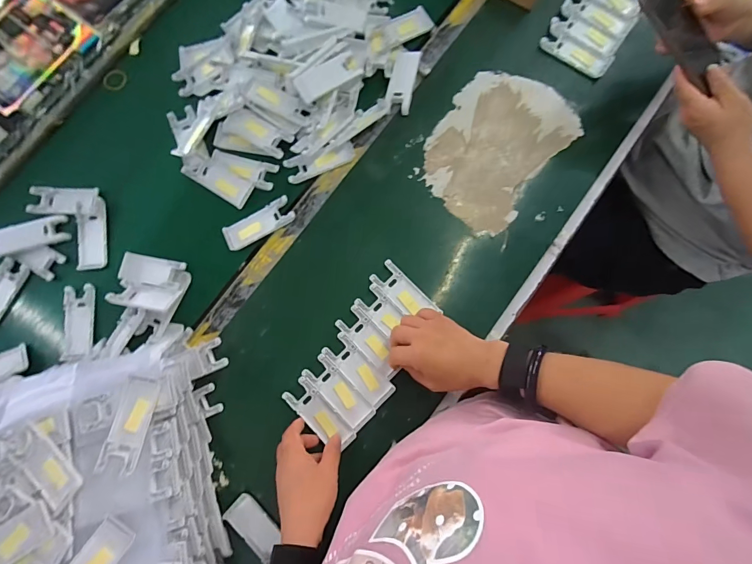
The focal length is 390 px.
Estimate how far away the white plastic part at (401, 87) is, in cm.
58.5
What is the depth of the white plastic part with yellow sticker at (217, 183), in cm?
58.0
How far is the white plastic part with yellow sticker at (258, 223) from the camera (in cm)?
56.7
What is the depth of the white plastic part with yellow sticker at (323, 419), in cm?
51.5
